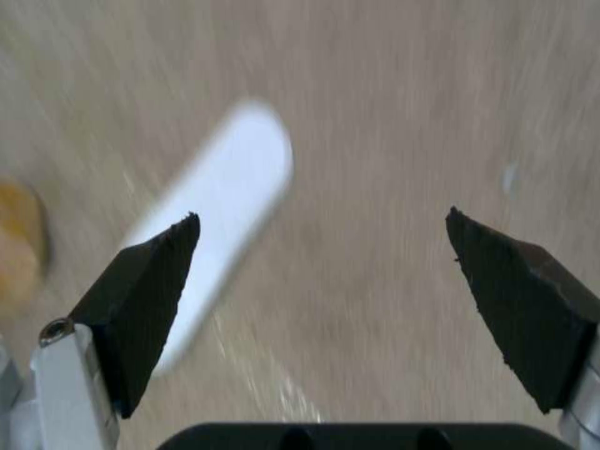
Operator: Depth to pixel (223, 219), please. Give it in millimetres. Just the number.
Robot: 337
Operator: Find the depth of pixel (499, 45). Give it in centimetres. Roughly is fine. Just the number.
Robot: 26
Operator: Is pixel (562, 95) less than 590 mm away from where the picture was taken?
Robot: yes
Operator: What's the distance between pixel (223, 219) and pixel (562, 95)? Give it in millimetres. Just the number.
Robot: 321
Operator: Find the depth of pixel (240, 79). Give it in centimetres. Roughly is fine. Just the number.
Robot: 34
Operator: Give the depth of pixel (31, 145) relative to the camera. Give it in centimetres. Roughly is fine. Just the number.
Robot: 46
